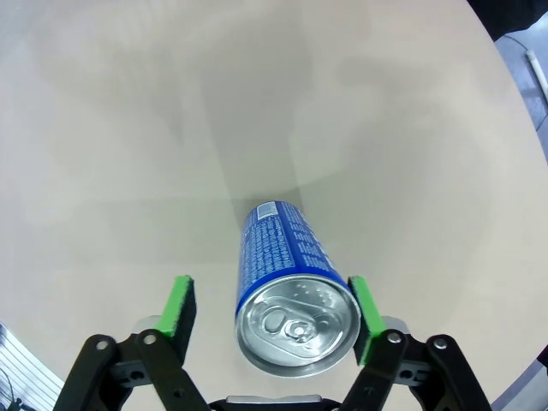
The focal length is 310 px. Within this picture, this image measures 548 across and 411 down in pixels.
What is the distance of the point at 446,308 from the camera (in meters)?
0.286

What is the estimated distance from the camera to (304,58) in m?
0.213

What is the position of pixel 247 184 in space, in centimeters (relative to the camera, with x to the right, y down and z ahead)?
(-2.1, -2.0, 23.1)

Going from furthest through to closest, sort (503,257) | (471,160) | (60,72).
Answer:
(503,257) → (471,160) → (60,72)

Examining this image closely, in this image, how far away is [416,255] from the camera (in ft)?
0.865

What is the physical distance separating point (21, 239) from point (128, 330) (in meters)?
0.136

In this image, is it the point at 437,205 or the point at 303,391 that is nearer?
the point at 437,205

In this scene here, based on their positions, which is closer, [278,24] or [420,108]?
[278,24]

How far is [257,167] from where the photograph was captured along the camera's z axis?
229 millimetres

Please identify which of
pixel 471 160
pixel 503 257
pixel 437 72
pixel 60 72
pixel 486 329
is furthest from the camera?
pixel 486 329

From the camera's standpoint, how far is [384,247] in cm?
25.7

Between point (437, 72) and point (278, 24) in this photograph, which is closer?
point (278, 24)

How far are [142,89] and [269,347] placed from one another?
0.646 ft

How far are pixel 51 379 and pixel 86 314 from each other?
136mm

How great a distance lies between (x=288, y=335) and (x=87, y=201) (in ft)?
0.650

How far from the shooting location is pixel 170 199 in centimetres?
22.7

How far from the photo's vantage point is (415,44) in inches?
8.55

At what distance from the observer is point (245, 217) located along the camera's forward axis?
235 mm

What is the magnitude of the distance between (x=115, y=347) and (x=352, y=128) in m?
0.213

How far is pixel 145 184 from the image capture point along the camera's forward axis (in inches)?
8.75

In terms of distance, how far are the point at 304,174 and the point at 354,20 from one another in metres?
0.133

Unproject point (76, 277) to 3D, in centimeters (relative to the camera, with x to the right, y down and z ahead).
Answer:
(-17.8, 6.0, 23.3)

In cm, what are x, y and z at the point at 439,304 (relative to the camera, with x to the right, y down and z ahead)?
(17.3, 9.8, 28.3)
